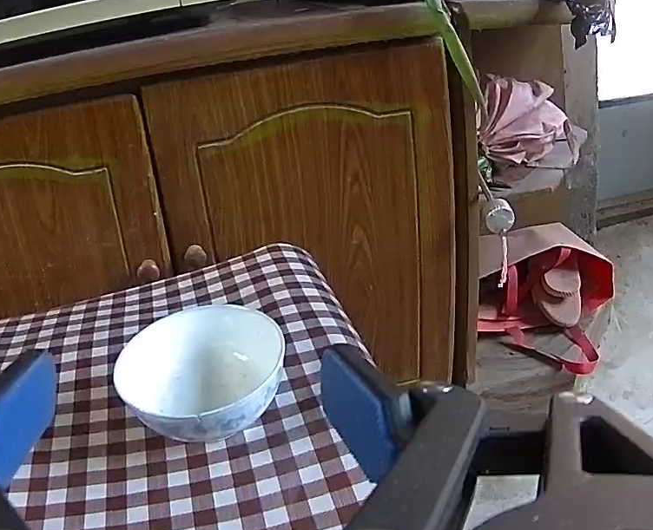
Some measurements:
The surface at [633, 83] sits deeper in the scene than the surface at [92, 424], by 105.5 centimetres.
Ranking the surface at [260, 411] and the surface at [47, 36] by depth, the farther comes out as the surface at [47, 36].
As the crow flies, the surface at [523, 65] to the surface at [231, 95] is 67.4 centimetres.
Out of the surface at [523, 65] and the surface at [231, 95], closest to the camera is the surface at [231, 95].
